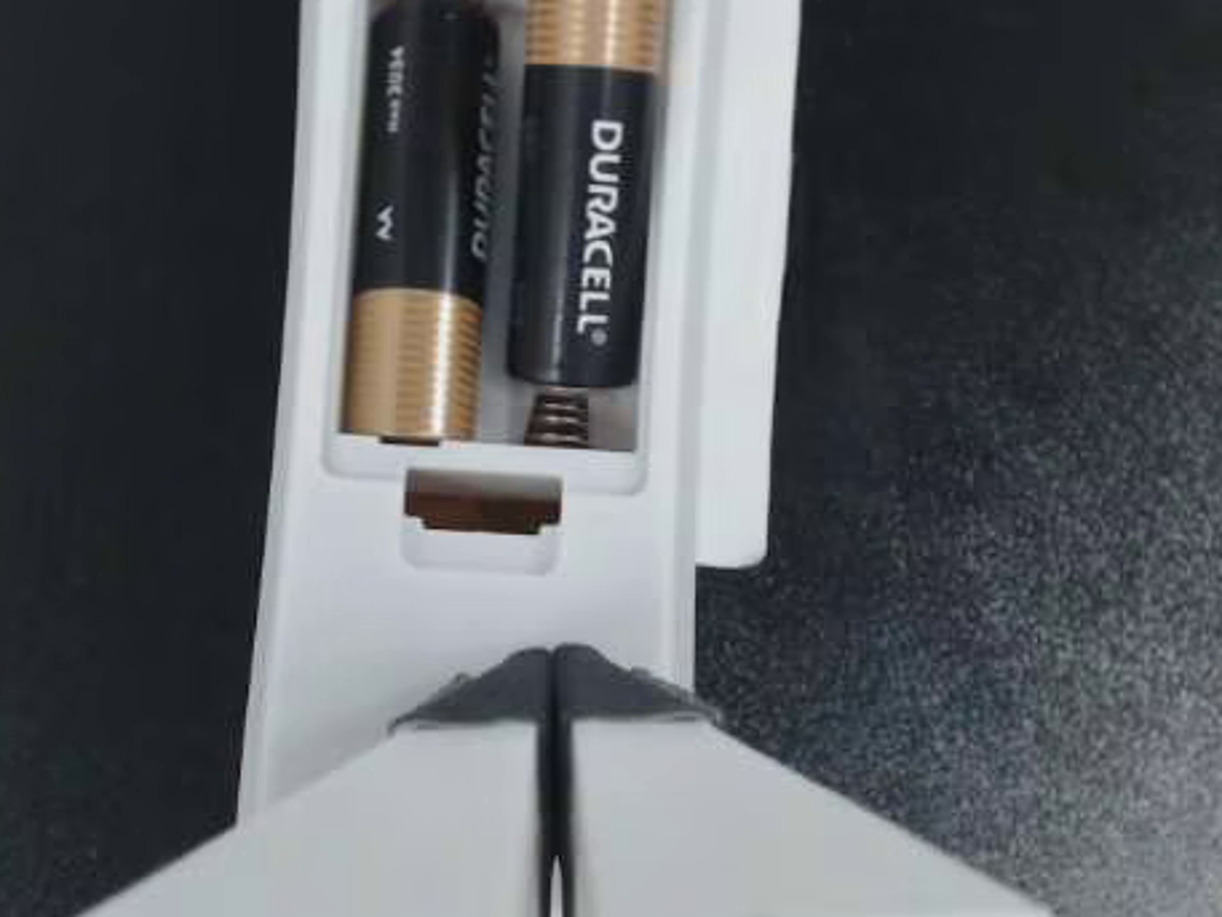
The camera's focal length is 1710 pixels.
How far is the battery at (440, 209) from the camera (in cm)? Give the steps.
Physical size ≈ 1.4 cm
Opposite edges: (359, 204), (493, 213)
Size in the image = √((493 - 359)² + (213 - 204)²) = 134 px
Depth = focal length · physical size / size in the image = 1710 · 1.4 / 134 = 17.9 cm
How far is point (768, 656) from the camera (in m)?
0.197
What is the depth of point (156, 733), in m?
0.193
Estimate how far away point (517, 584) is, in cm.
17.1
